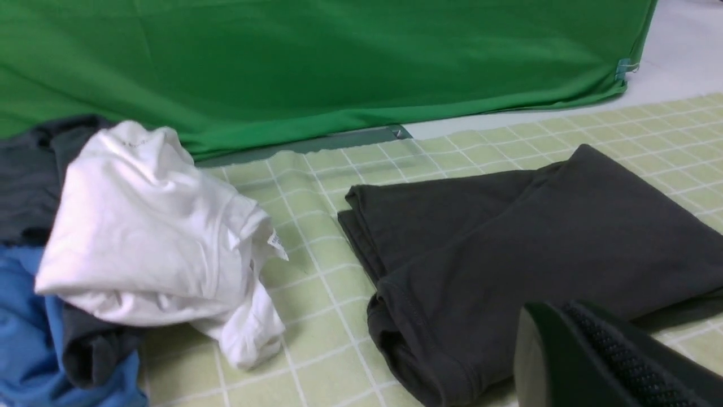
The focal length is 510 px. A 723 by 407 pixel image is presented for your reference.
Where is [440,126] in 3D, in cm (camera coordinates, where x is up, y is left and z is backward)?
(11.3, -10.4, -68.9)

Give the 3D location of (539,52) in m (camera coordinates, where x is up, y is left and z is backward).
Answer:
(0.222, -0.249, -0.723)

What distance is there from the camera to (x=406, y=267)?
0.405 meters

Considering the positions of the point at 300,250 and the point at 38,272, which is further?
the point at 300,250

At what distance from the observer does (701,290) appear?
0.414 meters

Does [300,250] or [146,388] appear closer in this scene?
[146,388]

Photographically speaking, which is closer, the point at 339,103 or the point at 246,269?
the point at 246,269

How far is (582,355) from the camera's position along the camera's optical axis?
0.093 meters

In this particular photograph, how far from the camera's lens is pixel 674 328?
16.20 inches

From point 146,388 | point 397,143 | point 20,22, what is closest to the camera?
point 146,388

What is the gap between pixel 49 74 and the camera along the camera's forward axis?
0.517m

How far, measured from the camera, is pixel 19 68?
50.6 cm

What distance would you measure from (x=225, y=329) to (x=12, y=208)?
16.5 cm

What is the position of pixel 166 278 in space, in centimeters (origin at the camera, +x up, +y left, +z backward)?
(-4.5, 12.9, -33.5)

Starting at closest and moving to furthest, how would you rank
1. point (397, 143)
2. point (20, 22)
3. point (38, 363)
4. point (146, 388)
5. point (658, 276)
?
point (38, 363)
point (146, 388)
point (658, 276)
point (20, 22)
point (397, 143)

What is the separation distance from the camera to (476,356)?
33.9 centimetres

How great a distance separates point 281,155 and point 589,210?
32.7cm

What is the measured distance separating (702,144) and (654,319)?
1.299ft

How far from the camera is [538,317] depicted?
0.348ft

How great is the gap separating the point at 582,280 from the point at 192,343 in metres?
0.302

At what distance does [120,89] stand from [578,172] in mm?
492

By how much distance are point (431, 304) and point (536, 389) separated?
275 millimetres

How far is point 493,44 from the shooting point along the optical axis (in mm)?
691
